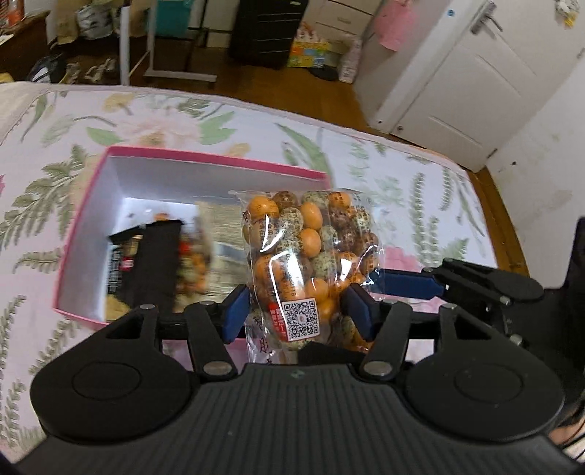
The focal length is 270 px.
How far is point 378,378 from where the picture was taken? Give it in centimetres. 5.6 cm.
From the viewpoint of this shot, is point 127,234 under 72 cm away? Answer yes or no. Yes.
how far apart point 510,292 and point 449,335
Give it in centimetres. 11.1 cm.
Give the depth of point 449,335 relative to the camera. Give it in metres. 0.069 m.
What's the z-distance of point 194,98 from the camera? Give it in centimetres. 50.4 cm.
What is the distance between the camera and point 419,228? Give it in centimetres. 50.1 cm.
